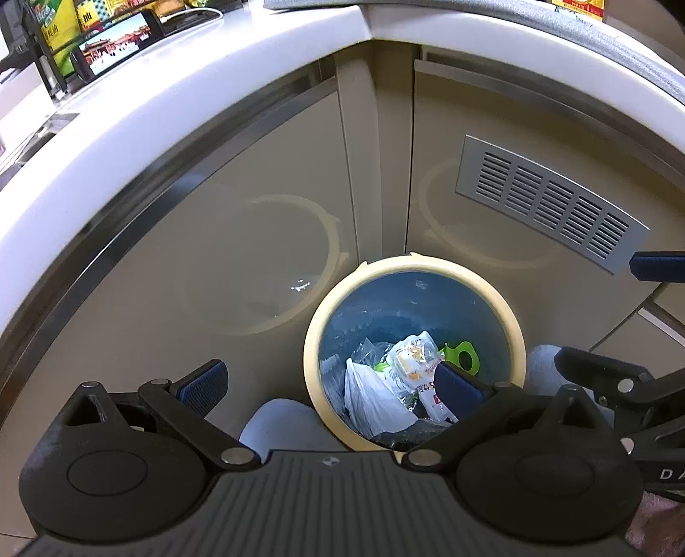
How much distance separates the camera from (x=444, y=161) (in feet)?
1.094

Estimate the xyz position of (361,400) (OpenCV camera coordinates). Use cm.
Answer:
(4.5, 18.5, 49.9)

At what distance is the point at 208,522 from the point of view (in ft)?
0.128

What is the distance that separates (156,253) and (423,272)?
0.354 m

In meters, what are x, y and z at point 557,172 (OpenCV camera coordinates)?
(0.221, -0.114, 0.246)

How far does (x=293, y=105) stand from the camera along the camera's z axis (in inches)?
8.94

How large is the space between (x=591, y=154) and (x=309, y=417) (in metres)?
0.407

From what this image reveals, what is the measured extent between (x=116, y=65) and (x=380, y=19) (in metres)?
0.418

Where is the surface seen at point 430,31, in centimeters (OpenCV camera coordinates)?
(8.3, -21.9, 19.9)

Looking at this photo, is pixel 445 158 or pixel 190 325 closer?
pixel 190 325

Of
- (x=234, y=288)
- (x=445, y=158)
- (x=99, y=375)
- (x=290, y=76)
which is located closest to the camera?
(x=99, y=375)

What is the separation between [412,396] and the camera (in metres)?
0.503

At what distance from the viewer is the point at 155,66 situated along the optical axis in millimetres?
184

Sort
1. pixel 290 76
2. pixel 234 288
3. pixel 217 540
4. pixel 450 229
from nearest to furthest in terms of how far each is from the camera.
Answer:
pixel 217 540
pixel 290 76
pixel 234 288
pixel 450 229

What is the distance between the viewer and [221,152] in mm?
195

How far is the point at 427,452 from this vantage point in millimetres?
61

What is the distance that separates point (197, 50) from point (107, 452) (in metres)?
0.256

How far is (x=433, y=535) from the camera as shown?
0.038 m

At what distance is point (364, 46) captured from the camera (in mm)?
256

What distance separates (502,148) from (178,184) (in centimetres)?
29.7

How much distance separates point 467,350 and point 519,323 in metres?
0.099

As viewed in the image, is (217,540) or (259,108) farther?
(259,108)

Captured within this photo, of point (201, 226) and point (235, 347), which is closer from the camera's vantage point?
point (201, 226)
